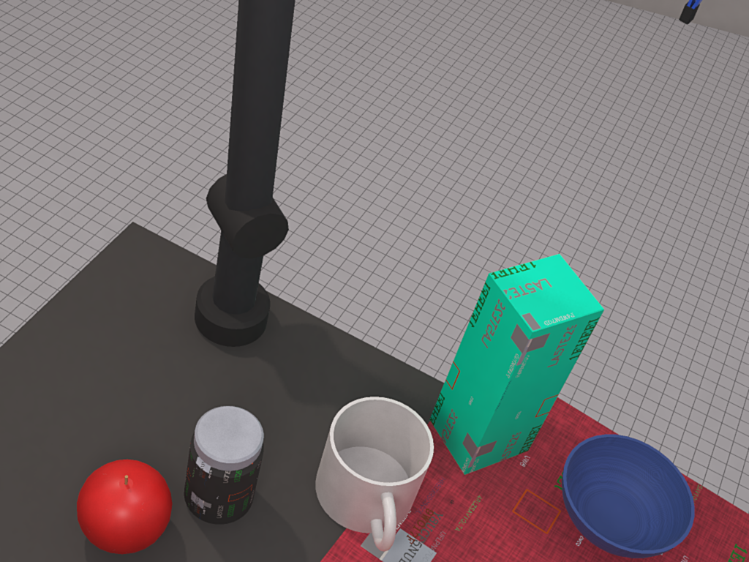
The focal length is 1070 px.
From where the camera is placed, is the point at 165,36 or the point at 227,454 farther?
the point at 165,36

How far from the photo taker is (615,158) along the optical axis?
256.5 cm

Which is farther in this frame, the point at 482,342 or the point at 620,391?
the point at 620,391

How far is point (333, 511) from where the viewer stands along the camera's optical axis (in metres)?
0.93

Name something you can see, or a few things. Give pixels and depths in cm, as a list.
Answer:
- jar (224, 465): 84.6 cm
- box (513, 361): 87.9 cm

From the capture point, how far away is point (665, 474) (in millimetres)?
1000

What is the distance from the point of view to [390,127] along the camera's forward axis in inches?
97.37

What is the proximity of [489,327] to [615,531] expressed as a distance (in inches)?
9.58

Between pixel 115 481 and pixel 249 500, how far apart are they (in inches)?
4.71

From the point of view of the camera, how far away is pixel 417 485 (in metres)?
0.91

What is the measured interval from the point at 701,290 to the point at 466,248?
522 millimetres

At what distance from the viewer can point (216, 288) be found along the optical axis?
1018mm

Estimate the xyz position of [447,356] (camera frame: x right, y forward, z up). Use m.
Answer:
(0.139, 2.034, -0.144)

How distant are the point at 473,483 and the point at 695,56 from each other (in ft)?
7.44

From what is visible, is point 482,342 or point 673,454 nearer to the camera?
point 482,342

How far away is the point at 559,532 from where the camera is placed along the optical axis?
97.5cm

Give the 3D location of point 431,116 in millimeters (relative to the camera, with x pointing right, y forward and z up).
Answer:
(136, 2532, 389)

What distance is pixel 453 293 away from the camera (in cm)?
215.1
